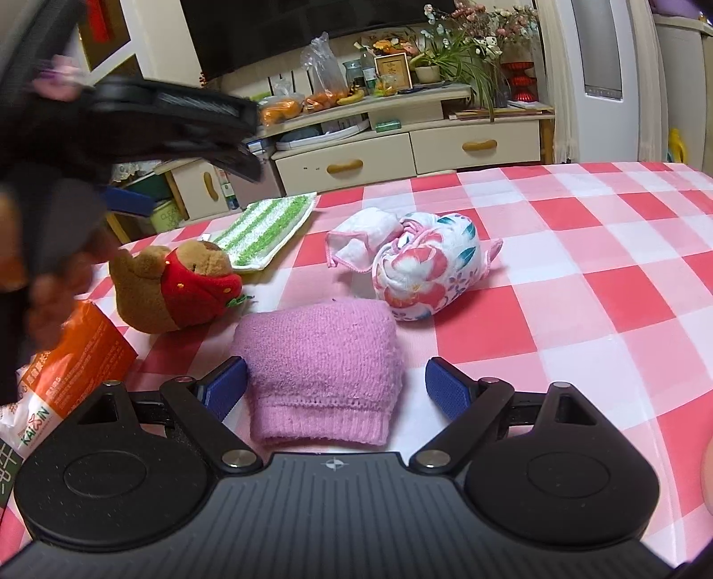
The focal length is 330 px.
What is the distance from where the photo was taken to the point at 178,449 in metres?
0.05

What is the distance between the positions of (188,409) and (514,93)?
1.48 m

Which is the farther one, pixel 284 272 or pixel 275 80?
pixel 275 80

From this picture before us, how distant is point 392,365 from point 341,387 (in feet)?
0.08

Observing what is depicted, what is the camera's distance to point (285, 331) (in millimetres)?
143

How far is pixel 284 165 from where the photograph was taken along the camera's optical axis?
1183mm

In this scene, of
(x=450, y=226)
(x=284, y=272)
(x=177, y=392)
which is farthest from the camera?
(x=284, y=272)

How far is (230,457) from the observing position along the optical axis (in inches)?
2.20

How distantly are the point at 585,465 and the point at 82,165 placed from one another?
0.19 meters

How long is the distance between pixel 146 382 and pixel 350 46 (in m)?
1.39

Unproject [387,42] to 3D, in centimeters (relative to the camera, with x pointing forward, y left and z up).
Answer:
(106.2, -18.1, 97.1)

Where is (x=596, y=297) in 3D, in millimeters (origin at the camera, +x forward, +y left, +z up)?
(153, -149, -7)

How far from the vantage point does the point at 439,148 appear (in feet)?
3.55

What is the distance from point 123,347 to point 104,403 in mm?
156

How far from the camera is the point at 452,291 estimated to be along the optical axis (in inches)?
6.50

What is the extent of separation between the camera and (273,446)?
138 mm

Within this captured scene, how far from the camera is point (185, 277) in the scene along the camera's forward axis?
0.638 ft

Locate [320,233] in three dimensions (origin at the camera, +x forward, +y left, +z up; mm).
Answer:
(297, 20, 47)

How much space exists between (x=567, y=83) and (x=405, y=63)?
607 millimetres

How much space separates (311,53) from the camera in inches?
40.07

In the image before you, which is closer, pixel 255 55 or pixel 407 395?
pixel 407 395

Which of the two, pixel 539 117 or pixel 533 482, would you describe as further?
pixel 539 117

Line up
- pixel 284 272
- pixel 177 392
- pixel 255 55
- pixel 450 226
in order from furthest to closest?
pixel 255 55
pixel 284 272
pixel 450 226
pixel 177 392
